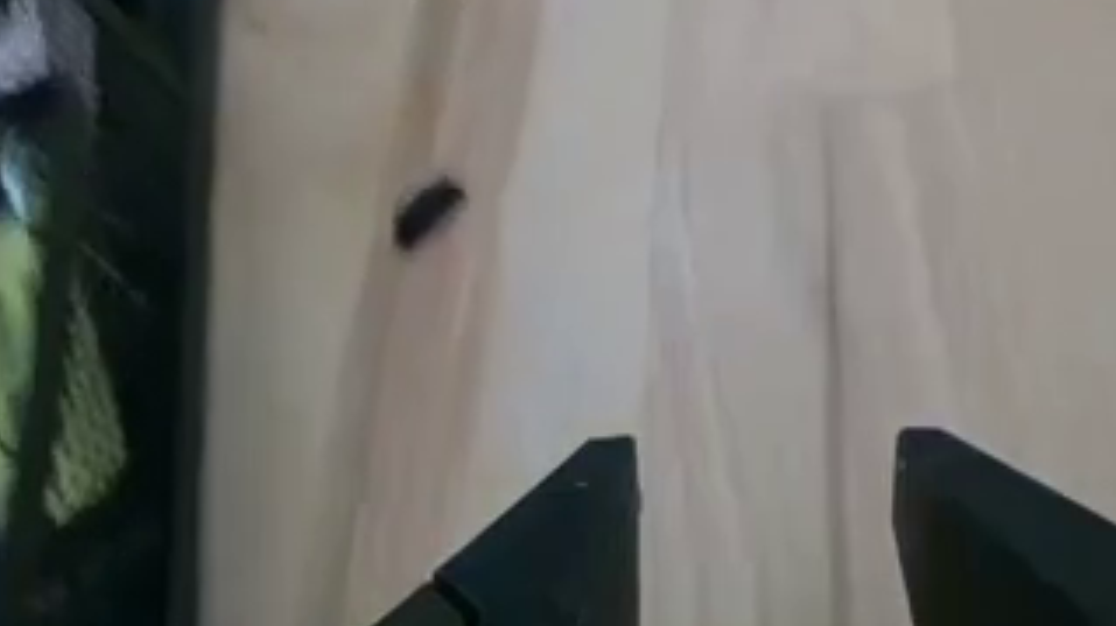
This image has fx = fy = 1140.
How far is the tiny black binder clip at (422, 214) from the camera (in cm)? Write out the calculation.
True size ≈ 1.4 cm
Edge pixels: (394, 243), (456, 182)
Apparent size = √((456 − 394)² + (243 − 182)²) = 87 px
Distance = focal length × true size / apparent size = 1140 × 1.4 / 87 = 18.3 cm
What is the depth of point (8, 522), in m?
0.14
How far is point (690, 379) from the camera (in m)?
0.15
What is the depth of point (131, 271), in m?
0.17
